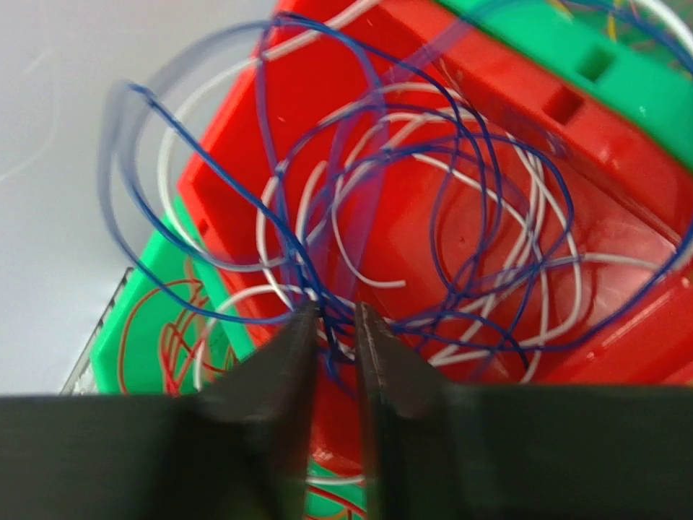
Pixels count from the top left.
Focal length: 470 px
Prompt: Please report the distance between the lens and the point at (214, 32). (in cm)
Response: 30.6 cm

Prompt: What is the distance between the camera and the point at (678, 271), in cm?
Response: 11.1 cm

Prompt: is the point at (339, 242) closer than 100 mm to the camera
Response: no

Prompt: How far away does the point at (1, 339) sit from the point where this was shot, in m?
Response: 0.403 m

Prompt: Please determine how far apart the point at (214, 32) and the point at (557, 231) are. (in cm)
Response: 25.6 cm

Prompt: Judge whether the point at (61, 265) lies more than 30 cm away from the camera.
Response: yes

